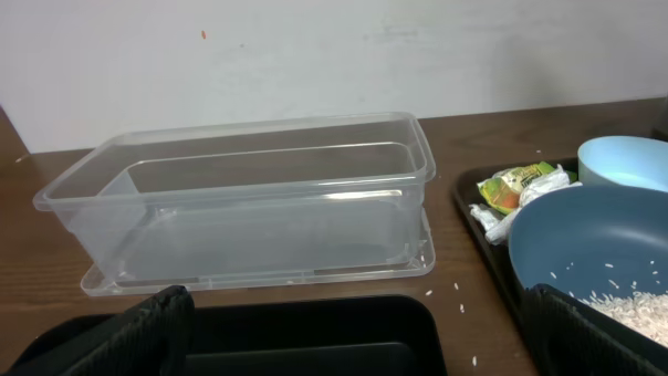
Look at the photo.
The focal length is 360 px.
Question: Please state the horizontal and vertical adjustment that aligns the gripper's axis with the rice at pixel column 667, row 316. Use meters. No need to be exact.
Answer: Right: 0.22 m; down: 0.13 m

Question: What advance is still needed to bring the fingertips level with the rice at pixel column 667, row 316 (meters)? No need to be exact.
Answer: About 0.11 m

